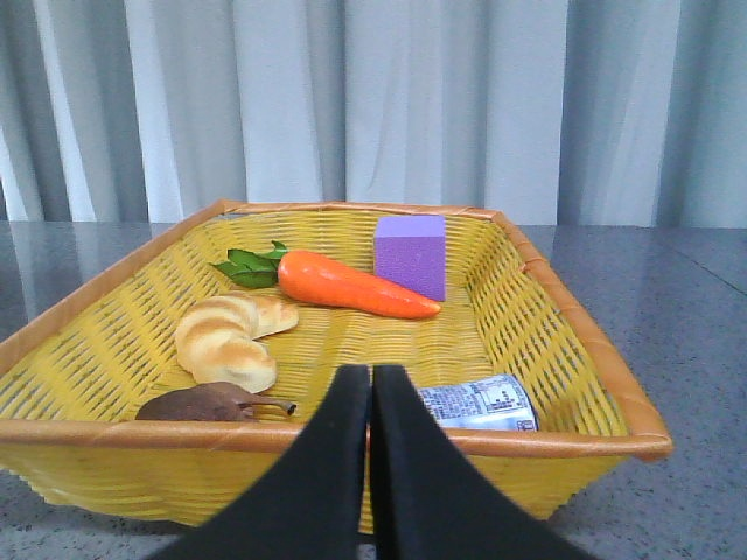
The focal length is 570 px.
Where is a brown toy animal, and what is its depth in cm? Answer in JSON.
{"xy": [222, 401], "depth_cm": 29.5}
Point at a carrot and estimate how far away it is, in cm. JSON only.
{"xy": [309, 277], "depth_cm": 47.2}
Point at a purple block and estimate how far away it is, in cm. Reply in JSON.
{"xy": [409, 242], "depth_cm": 47.0}
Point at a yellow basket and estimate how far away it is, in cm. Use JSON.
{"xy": [84, 364], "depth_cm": 30.8}
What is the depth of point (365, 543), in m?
0.25
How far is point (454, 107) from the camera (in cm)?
70.9
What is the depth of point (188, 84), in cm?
72.4
